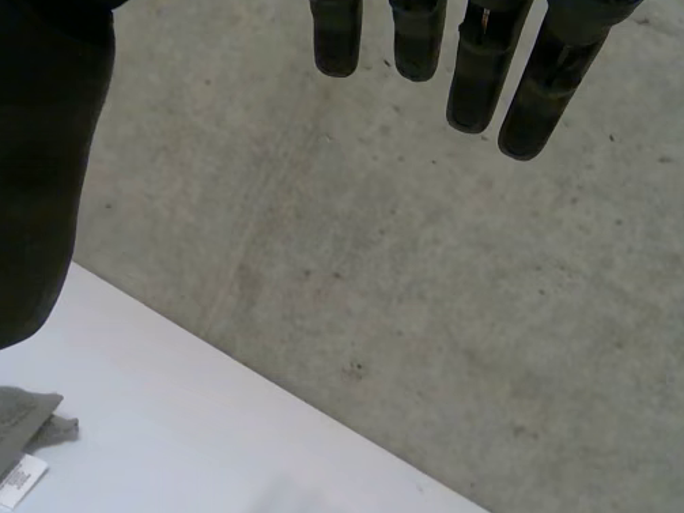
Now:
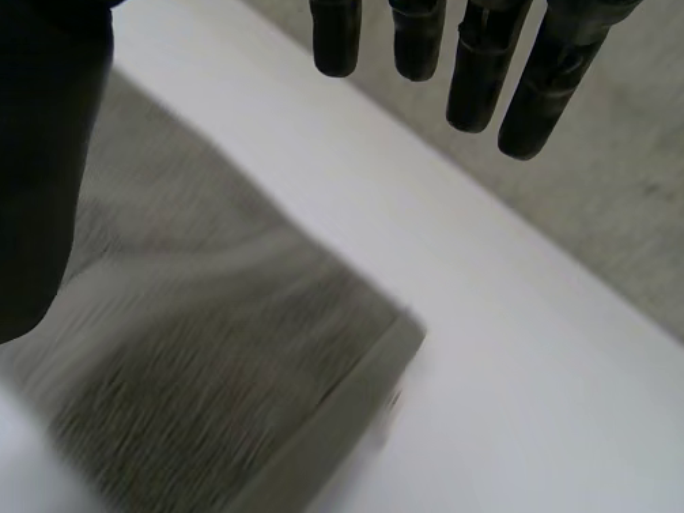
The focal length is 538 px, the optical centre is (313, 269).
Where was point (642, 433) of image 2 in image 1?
out of view
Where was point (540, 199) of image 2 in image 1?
[429, 448]
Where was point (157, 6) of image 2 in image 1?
[43, 334]
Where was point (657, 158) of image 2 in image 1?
[515, 404]
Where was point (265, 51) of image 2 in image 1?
[154, 351]
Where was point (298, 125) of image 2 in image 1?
[196, 437]
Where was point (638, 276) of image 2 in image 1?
[530, 508]
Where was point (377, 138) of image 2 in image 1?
[272, 421]
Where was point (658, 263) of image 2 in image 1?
[543, 494]
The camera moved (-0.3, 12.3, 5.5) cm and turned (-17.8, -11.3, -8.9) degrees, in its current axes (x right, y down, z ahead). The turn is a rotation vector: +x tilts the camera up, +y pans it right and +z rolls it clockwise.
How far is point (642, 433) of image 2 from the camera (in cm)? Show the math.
Same point in image 1: out of view, so can't triangulate
Depth by eye ≈ 42.3 cm
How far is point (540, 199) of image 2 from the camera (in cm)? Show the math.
Same point in image 1: (429, 448)
Lens distortion: small
With the camera's turn undone = (429, 448) rotated by (17.8, 11.3, 8.9) degrees = (519, 304)
Parallax in y = 304 - 199 = 105 px
Pixels from centre = 304 - 269 = 35 px
Depth = (focal length × move down - pixels from centre × move ahead) / parallax = (538 × 12.3 - 35 × 5.5) / 105 = (6617.4 - 192.5) / 105 = 6424.9 / 105 = 61.2 cm
